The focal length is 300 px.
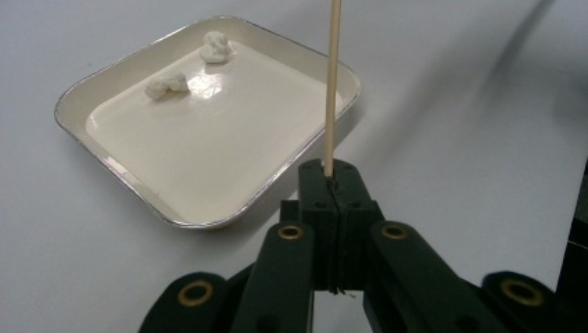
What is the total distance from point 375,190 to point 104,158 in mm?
148

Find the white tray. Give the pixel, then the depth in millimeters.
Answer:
[104, 163], 156 millimeters

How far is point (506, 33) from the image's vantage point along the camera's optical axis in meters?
0.26

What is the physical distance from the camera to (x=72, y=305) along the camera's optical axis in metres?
0.13

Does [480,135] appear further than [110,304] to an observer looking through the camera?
Yes

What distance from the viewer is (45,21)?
276mm

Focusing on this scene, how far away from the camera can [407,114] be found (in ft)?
0.67

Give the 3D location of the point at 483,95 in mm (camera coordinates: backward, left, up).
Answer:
(-215, -136, 52)

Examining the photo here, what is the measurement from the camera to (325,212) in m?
0.08

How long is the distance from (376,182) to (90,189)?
161 millimetres

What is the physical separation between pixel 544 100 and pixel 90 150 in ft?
0.96

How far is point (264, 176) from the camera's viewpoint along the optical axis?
171 millimetres

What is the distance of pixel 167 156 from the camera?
180 mm

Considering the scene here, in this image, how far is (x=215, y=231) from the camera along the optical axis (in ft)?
0.50

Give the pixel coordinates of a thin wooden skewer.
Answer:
(332, 83)

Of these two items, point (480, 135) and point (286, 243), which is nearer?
point (286, 243)

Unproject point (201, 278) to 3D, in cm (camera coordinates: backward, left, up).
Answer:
(-6.1, 1.9, -2.3)

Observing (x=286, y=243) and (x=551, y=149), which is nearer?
(x=286, y=243)

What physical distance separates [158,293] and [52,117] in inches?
6.02
